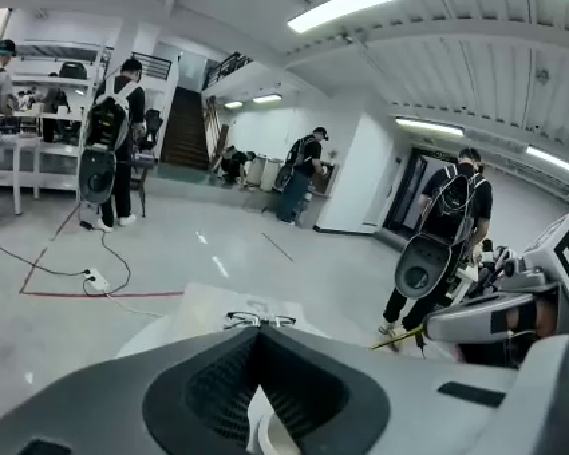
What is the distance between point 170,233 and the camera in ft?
6.24

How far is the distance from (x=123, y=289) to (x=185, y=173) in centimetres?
314.0

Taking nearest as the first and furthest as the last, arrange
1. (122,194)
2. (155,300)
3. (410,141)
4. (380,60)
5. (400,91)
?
(155,300) → (122,194) → (380,60) → (400,91) → (410,141)

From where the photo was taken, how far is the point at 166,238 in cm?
178.4

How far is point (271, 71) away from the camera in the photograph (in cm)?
333.5

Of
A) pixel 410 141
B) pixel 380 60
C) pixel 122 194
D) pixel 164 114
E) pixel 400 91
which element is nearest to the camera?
pixel 122 194

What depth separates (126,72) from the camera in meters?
1.13

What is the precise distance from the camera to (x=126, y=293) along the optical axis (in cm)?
100.7

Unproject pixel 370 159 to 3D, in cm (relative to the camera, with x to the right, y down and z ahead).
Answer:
(173.4, -134.4, 386.4)

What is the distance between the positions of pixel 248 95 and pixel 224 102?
0.85 meters

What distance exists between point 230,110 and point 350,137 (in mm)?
3769

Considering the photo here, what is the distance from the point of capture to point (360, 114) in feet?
10.57

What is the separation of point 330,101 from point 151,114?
3.55 m

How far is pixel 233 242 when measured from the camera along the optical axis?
225.4 centimetres

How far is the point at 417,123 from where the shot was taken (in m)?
2.92

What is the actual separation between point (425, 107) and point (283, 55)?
2607 mm

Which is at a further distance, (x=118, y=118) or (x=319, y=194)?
(x=319, y=194)

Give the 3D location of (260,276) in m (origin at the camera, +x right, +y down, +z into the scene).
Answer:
(-0.218, 0.455, 1.824)

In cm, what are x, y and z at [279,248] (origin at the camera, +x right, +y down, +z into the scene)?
(-6.6, 26.5, 255.9)

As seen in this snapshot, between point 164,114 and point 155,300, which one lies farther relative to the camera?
point 164,114

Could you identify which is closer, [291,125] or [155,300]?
[155,300]

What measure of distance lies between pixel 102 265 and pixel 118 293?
32.9cm

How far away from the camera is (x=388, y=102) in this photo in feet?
11.18
